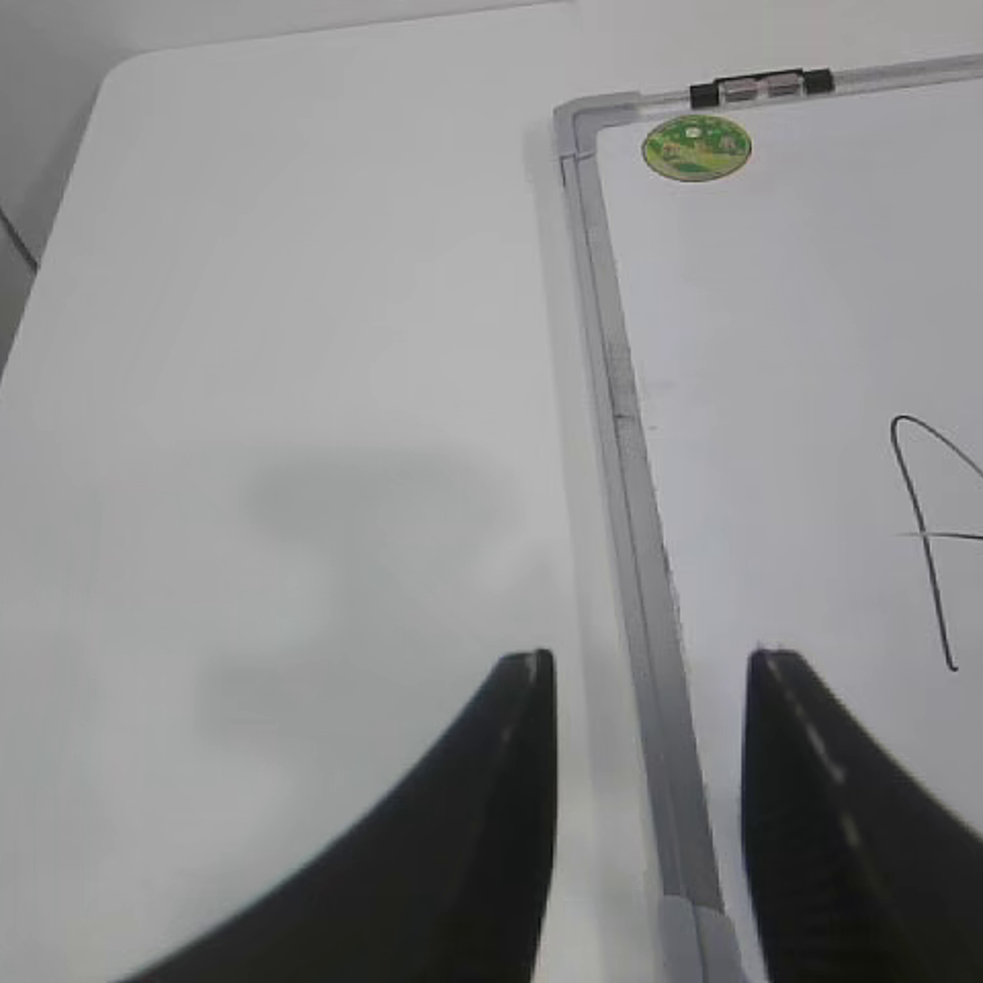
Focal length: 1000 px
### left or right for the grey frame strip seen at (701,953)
right

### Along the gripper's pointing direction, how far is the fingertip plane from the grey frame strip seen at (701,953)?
126 mm

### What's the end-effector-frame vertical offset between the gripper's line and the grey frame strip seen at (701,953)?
166 mm down

